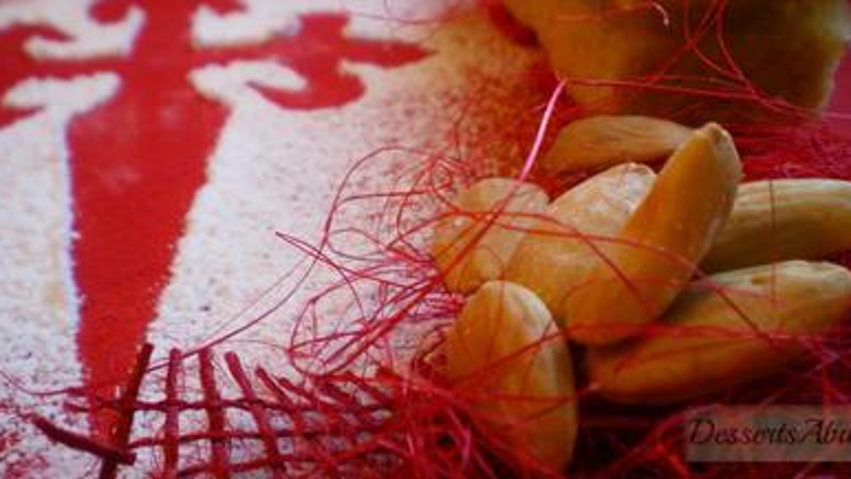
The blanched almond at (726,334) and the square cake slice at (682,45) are 5.6 centimetres apart.
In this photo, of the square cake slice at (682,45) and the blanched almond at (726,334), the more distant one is the square cake slice.
